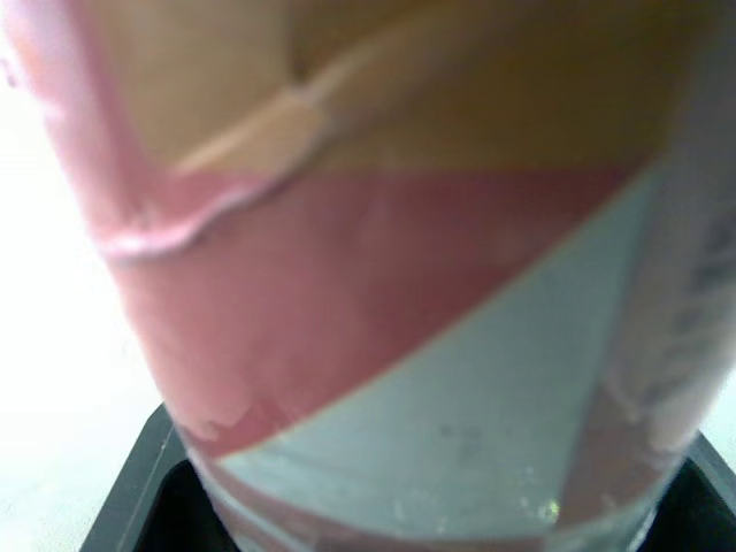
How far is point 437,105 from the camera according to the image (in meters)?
0.122

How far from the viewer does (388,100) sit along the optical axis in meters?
0.123

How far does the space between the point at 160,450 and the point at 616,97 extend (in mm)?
149

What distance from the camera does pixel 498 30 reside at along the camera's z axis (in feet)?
0.378

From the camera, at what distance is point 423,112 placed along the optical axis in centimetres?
12.3

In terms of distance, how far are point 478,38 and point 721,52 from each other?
8.2cm

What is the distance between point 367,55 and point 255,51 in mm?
37

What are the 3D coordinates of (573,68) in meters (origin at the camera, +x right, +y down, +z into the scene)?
(0.054, -0.054, 0.117)

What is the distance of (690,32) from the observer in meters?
0.133

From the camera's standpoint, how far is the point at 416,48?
119mm

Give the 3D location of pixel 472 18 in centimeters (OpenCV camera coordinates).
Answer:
(2.8, -6.7, 11.7)

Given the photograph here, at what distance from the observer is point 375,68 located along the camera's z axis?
0.400 ft

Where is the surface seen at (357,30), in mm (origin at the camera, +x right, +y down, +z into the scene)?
(-3, -67, 122)

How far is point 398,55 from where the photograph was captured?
120 mm

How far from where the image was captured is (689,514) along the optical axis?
64mm
